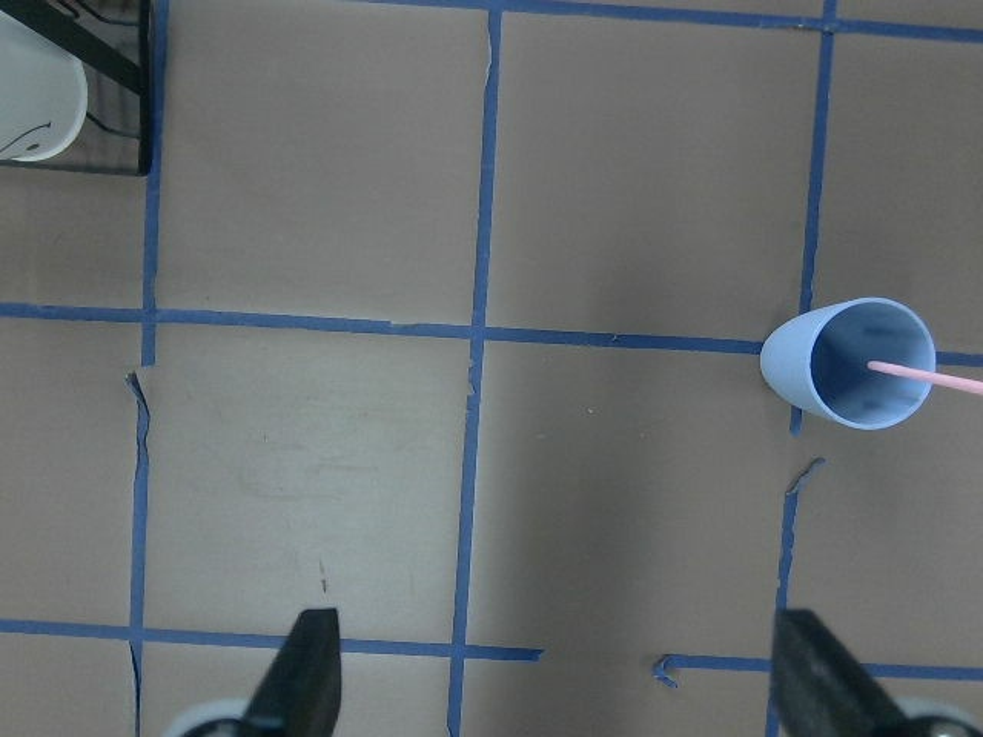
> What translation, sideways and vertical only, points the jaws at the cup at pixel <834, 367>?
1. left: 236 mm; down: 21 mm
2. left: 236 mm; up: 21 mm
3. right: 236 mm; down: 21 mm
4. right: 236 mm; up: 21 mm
4
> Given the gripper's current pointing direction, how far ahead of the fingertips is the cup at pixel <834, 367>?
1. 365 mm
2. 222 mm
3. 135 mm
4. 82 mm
1
